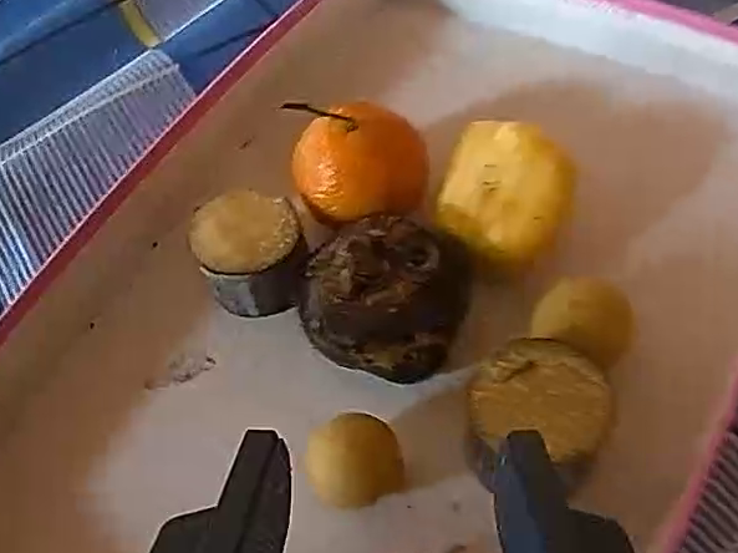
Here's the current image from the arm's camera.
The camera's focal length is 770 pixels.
### Moving from the small yellow fruit at pixel (507, 189) to the dark fruit at pixel (382, 308), does the horizontal pixel coordinate increase?
(A) no
(B) yes
A

### If this photo were cut into a left photo and a right photo, which one, left or right, would the small yellow fruit at pixel (507, 189) mostly fit into?
(A) left
(B) right
B

### In a smallest-to-largest lineup, would putting the dark fruit at pixel (382, 308) before the small round tan-yellow fruit at pixel (355, 465) be a mistake?
(A) no
(B) yes
B

### When carrying the dark fruit at pixel (382, 308) past obstacles, does the arm need less clearance than with the small round tan-yellow fruit at pixel (355, 465)?
(A) yes
(B) no
B

